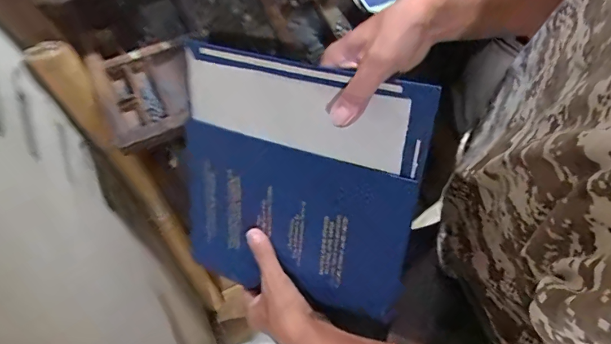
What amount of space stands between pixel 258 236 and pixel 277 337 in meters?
0.11

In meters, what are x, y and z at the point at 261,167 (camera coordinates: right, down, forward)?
(-0.048, -0.005, 0.451)

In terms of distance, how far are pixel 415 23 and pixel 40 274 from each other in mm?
612

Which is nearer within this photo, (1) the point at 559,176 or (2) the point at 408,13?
(1) the point at 559,176

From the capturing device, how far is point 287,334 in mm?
430

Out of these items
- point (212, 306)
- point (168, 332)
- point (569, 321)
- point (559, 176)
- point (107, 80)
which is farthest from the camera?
point (212, 306)

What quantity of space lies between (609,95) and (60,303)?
0.72m

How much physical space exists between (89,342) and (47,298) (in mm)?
104

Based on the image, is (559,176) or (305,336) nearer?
(559,176)

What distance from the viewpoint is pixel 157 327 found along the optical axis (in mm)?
741

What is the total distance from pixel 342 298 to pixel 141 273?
1.427ft

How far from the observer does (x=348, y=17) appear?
626mm

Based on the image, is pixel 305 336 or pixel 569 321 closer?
pixel 569 321

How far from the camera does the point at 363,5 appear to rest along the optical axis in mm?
625

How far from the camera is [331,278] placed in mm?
464

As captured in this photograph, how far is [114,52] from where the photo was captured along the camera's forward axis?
0.64 metres

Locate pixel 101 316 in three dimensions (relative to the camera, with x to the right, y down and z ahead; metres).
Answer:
(-0.337, 0.238, 0.681)

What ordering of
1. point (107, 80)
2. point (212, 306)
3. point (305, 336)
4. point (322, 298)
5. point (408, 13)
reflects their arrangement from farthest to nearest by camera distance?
point (212, 306) → point (107, 80) → point (322, 298) → point (305, 336) → point (408, 13)

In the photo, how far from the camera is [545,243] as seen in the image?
22.6 centimetres

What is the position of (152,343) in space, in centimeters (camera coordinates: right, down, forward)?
(-27.2, 30.4, 73.0)

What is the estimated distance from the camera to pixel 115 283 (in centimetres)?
69.8

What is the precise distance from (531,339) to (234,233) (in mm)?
335

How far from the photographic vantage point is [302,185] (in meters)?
0.44
